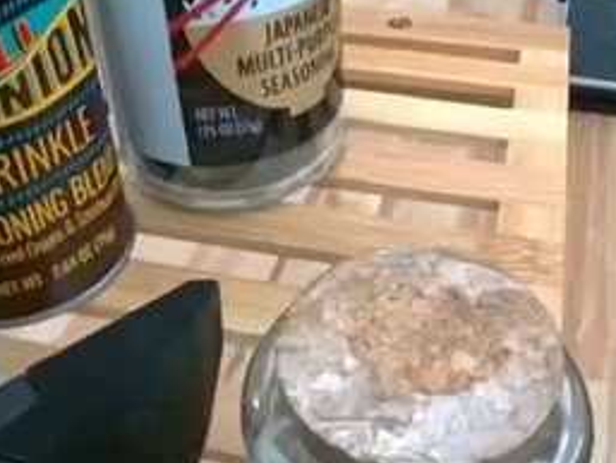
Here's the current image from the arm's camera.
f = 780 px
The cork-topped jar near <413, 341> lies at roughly 0.085 meters from the camera.
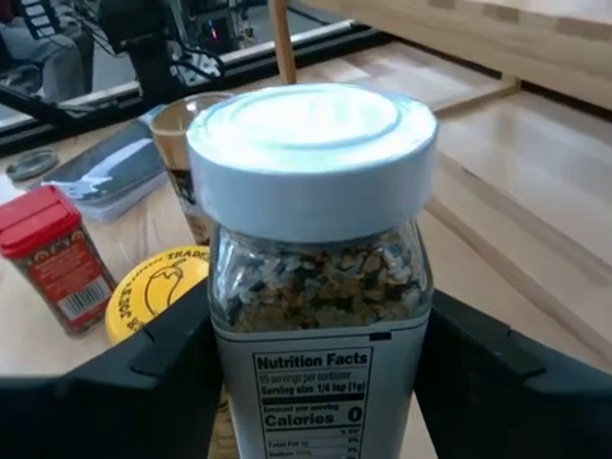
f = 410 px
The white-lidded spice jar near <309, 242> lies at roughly 0.067 meters from the camera.
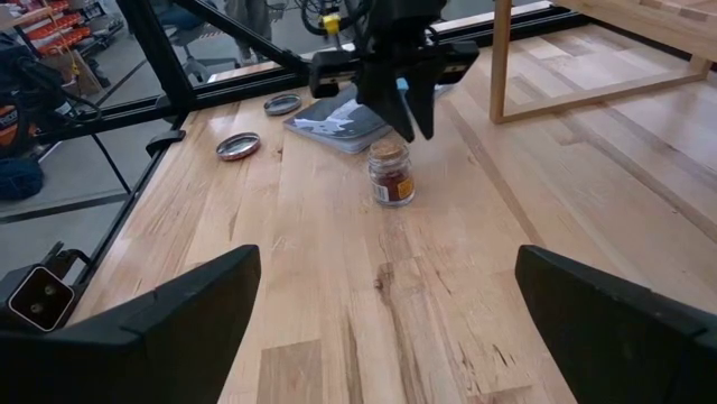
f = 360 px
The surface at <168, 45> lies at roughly 0.589 meters from the camera.
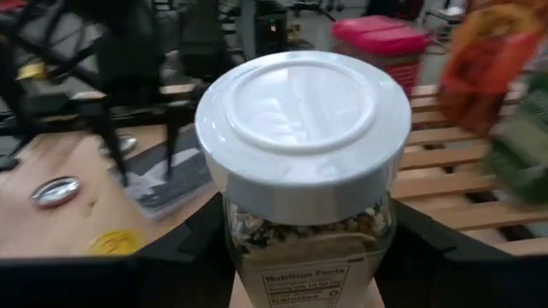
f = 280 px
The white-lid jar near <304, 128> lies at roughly 0.060 meters from the camera.
